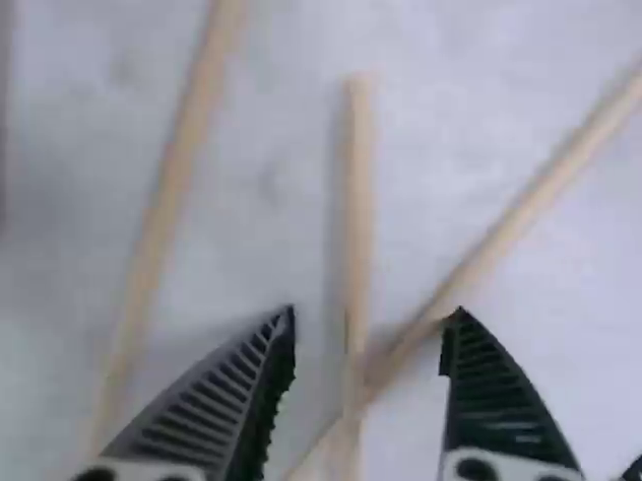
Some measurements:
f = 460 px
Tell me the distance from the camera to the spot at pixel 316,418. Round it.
15 centimeters
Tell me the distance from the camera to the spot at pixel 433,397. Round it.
15 centimeters
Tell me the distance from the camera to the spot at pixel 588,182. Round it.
12 centimeters
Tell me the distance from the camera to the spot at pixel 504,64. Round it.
10 centimeters
